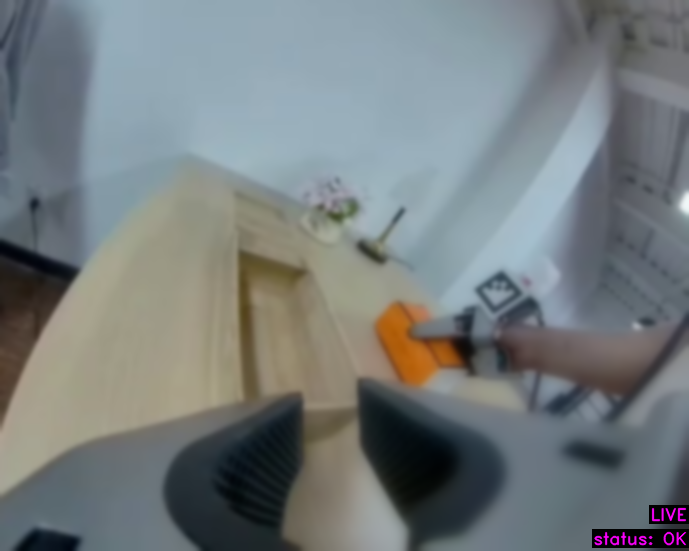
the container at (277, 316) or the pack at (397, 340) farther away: The pack.
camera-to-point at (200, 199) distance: 18.3 inches.
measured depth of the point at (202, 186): 20.6 inches.
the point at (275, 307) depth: 13.1 inches.
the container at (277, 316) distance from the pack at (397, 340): 8.4 inches.
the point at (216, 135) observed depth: 26.4 inches.
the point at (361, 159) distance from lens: 36.4 inches.
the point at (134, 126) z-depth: 21.0 inches.
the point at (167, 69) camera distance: 18.9 inches.
